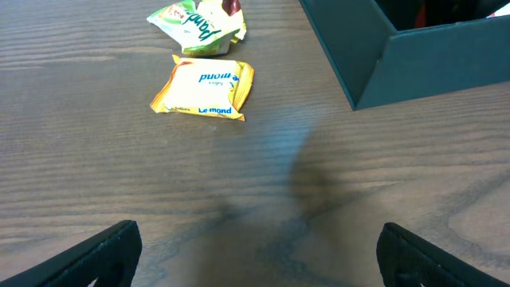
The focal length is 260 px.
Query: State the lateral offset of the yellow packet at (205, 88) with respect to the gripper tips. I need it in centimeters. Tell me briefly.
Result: 4.2 cm left.
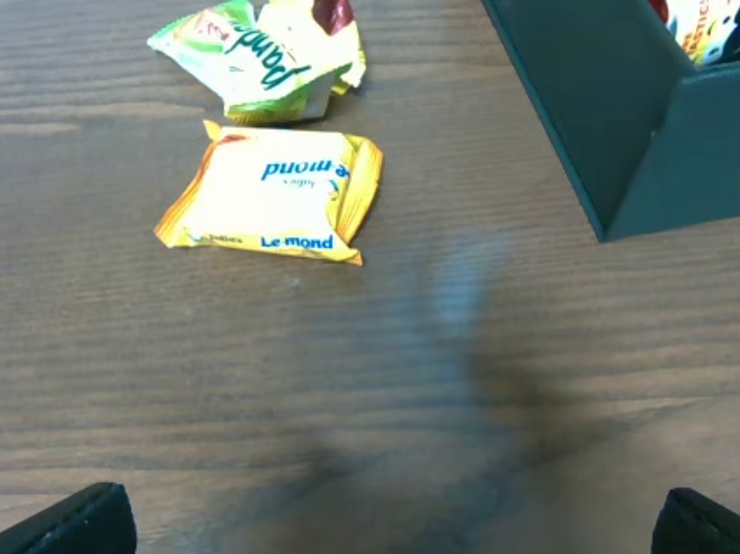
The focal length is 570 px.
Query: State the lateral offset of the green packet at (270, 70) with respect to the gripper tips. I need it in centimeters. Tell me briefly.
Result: 4.9 cm left.
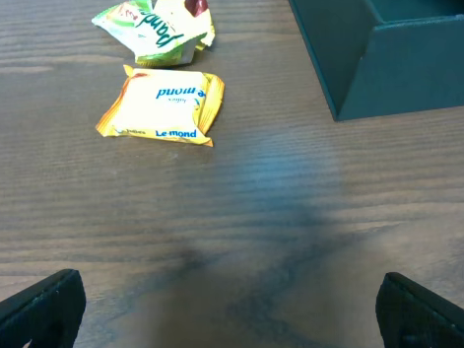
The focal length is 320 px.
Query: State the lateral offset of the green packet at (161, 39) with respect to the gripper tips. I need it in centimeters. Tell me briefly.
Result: 4.9 cm left.
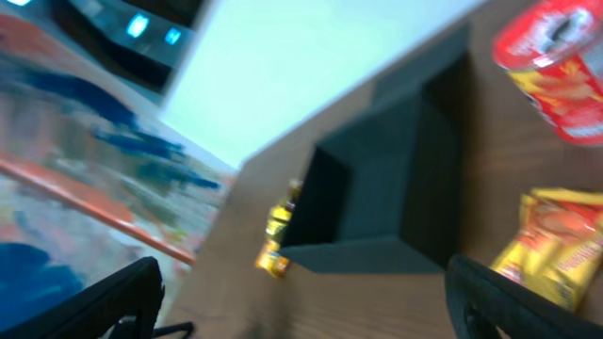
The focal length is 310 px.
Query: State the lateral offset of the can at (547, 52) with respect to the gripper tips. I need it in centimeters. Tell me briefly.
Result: 16.2 cm right.
